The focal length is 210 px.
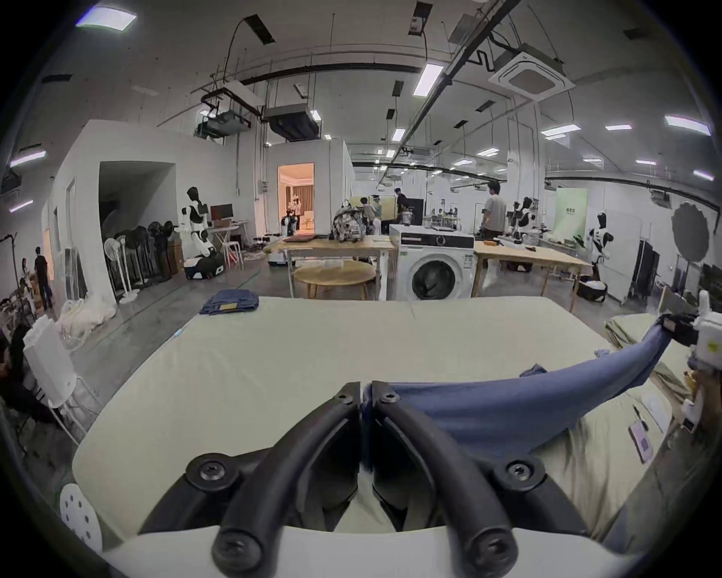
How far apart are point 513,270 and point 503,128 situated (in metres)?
5.27

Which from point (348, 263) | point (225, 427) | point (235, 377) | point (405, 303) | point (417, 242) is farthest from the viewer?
point (348, 263)

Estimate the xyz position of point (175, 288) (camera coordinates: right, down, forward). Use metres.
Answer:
(-3.043, -0.020, 2.639)

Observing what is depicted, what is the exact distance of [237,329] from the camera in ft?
2.39

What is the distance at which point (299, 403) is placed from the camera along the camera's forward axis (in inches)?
18.33

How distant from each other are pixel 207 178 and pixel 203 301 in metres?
3.81

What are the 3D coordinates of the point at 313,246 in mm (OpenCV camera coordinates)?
(-360, -323, 1548)

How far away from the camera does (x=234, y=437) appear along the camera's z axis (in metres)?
0.34

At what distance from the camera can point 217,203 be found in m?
4.50

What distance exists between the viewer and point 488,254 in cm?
149.2

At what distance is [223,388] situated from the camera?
1.523 feet

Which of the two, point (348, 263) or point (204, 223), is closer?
point (348, 263)

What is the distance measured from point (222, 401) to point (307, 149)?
22.004 ft

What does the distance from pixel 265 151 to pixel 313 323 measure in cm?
660.8

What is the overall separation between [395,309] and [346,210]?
101.9 cm

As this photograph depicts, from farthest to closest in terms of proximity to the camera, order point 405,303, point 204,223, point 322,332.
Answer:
point 204,223, point 405,303, point 322,332

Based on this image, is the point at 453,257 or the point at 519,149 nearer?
the point at 453,257

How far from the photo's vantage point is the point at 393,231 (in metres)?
1.65

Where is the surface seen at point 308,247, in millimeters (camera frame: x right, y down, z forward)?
(-386, -313, 1523)

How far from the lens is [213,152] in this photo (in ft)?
12.90

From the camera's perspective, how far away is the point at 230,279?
3.09 meters

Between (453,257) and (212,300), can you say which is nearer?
(212,300)

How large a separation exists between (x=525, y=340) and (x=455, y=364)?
1.243ft
